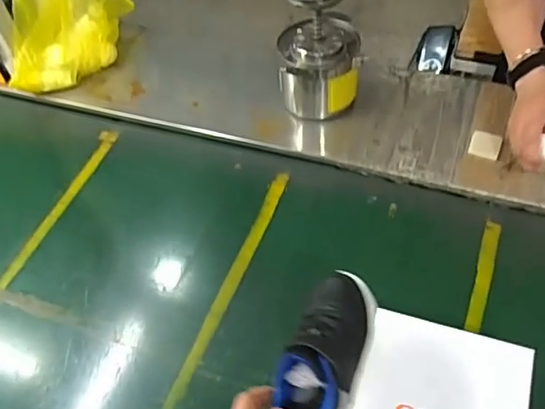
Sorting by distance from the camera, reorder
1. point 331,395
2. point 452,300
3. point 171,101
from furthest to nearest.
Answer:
point 171,101
point 452,300
point 331,395

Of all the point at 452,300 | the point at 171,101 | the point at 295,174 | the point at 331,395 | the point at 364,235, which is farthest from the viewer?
the point at 171,101

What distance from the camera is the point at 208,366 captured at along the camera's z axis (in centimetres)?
68.1

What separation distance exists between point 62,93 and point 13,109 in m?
0.098

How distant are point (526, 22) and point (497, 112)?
158mm

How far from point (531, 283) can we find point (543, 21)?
0.482 m

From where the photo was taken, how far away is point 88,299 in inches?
30.80

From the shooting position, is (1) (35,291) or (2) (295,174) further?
(2) (295,174)

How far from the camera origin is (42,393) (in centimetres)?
69.2

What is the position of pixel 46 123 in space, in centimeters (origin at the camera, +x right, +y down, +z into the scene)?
(-44.3, -15.5, 104.1)

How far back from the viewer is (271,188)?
0.885m

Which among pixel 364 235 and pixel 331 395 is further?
pixel 364 235

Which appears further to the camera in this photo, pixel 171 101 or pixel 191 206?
pixel 171 101

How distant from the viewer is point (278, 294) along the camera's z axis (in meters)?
0.749

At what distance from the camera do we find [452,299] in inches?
28.89

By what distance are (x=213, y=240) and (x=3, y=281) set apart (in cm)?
33.6

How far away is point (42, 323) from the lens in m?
0.781

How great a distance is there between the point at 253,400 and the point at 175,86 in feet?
2.355

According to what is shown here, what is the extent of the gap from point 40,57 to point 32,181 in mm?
235

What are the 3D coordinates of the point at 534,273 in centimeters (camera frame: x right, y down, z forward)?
(38.9, 10.3, 75.5)

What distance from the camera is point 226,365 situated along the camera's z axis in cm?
67.8

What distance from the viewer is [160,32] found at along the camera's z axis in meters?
1.098

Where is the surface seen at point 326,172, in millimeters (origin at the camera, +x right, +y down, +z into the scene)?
(92, -52, 891)
